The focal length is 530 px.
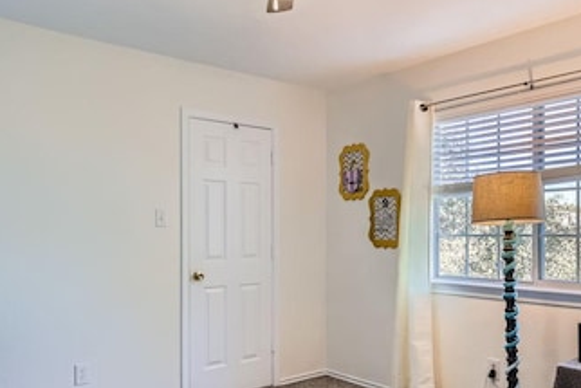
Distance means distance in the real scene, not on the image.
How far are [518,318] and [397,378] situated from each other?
0.95 metres

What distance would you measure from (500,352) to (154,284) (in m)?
2.28

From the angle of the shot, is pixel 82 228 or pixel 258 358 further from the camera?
pixel 258 358

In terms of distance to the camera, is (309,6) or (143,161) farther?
(143,161)

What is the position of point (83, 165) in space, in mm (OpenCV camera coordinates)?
(-1270, -171, 3361)

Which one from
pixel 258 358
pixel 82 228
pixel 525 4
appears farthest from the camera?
pixel 258 358

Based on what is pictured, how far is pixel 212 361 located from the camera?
150 inches

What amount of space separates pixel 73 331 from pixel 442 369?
94.1 inches

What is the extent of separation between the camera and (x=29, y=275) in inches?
124

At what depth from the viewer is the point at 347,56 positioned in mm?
3654

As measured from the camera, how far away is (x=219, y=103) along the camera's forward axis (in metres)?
3.96

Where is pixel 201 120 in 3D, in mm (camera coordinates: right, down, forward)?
(-630, -521, 3867)

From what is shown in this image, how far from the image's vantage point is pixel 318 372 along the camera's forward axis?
437 centimetres

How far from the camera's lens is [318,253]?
14.6 feet

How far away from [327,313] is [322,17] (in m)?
2.46

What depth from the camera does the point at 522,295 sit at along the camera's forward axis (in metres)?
3.09

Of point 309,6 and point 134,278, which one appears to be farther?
point 134,278

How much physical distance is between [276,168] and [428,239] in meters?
1.34

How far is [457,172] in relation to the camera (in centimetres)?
358

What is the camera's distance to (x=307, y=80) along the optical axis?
13.9 ft

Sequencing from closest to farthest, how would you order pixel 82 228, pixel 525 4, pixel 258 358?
pixel 525 4 → pixel 82 228 → pixel 258 358

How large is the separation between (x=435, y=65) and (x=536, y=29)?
73 centimetres

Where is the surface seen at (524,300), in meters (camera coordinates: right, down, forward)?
(1.40, 0.64, 3.07)
